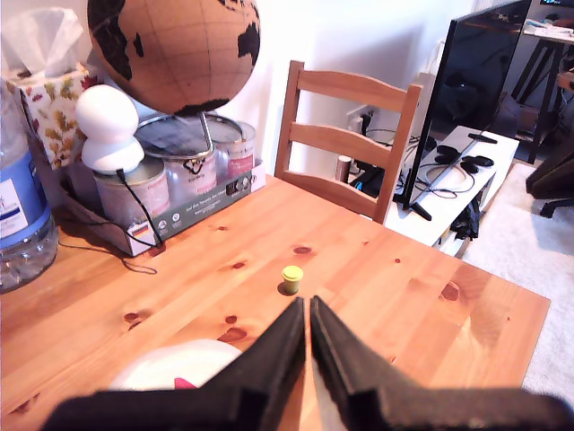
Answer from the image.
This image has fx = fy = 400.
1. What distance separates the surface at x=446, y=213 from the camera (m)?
1.447
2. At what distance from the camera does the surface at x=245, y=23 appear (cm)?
57.9
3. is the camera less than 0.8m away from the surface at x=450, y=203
No
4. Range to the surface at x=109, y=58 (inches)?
21.6
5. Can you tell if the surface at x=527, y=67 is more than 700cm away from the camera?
No
